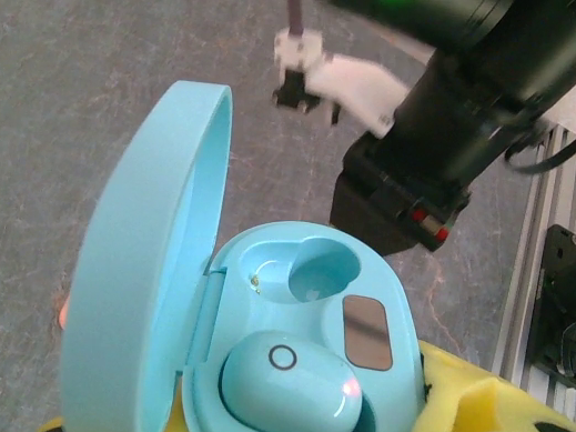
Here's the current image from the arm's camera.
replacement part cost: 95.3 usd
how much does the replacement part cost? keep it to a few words 95.3 usd
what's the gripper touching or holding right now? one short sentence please it's holding an open light blue case with an earbud in it.
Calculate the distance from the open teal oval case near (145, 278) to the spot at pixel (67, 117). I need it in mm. 450
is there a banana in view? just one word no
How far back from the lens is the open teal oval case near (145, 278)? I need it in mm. 46
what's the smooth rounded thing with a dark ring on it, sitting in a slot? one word earbud
